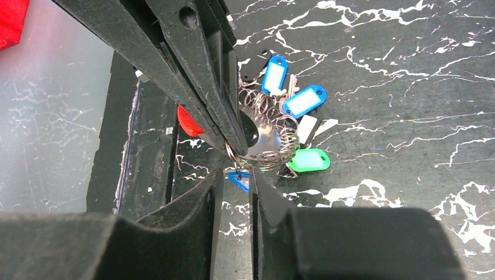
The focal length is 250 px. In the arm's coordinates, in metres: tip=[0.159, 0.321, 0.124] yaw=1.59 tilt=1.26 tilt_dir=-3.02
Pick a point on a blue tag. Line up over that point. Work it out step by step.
Blue tag: pixel (277, 66)
Spot straight below the gripper: (274, 199)
Gap right in the picture ≈ 0.017 m
Gap up in the picture ≈ 0.126 m
Picture right, in the arm's axes = (cos(yaw), sin(yaw)) = (cos(1.59), sin(1.59)) = (-0.019, 1.000)
Picture up, in the arm's axes = (-sin(yaw), cos(yaw)) = (-1.000, -0.019)
Move = gap right * picture right + gap up * picture up = 0.017 * (-0.019, 1.000) + 0.126 * (-1.000, -0.019) = (-0.126, 0.015) m
New position = tip + move = (0.159, 0.321) + (-0.126, 0.015) = (0.033, 0.336) m
Distance to move = sqrt((-0.126)^2 + 0.015^2) = 0.127 m
Already lined up (within 0.02 m)? 0.127 >= 0.02, so no
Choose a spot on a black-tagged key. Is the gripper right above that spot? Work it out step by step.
Black-tagged key: pixel (251, 69)
Spot straight below the gripper: (274, 199)
Gap right in the picture ≈ -0.018 m
Gap up in the picture ≈ 0.152 m
Picture right, in the arm's axes = (cos(yaw), sin(yaw)) = (cos(1.59), sin(1.59)) = (-0.019, 1.000)
Picture up, in the arm's axes = (-sin(yaw), cos(yaw)) = (-1.000, -0.019)
Move = gap right * picture right + gap up * picture up = -0.018 * (-0.019, 1.000) + 0.152 * (-1.000, -0.019) = (-0.152, -0.021) m
New position = tip + move = (0.159, 0.321) + (-0.152, -0.021) = (0.007, 0.300) m
Distance to move = sqrt((-0.152)^2 + (-0.021)^2) = 0.153 m
Lined up (within 0.02 m)? 0.153 >= 0.02, so no
